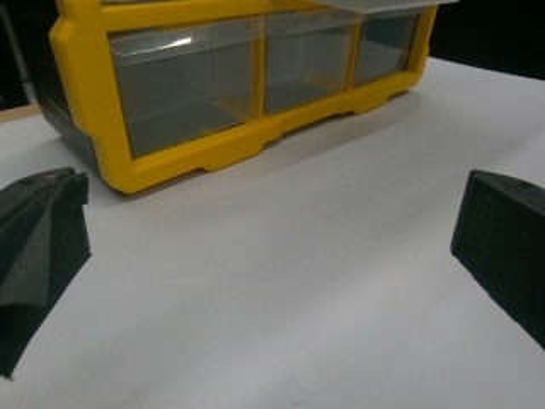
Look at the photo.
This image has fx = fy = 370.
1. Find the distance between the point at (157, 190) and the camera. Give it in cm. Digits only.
27.1
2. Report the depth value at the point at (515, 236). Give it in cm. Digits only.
6.5
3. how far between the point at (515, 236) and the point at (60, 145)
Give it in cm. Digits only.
35.2
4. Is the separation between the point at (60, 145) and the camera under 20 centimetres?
No.
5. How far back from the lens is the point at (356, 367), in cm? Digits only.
16.3
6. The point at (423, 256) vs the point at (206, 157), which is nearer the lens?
point at (423, 256)
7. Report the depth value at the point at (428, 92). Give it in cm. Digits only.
47.2
